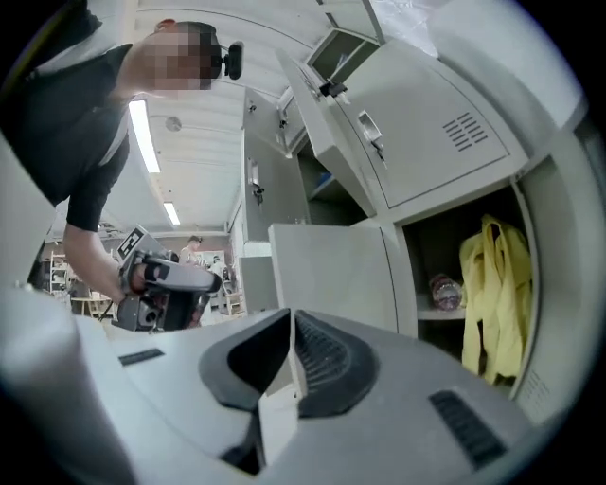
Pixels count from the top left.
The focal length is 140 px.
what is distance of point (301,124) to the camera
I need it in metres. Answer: 0.506 metres
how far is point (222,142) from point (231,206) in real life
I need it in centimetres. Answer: 220.6 centimetres
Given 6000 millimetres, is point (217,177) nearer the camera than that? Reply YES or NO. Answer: YES
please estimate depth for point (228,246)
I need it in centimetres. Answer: 474.4 centimetres
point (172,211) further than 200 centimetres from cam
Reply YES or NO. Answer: YES
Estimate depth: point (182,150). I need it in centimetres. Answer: 168.5 centimetres
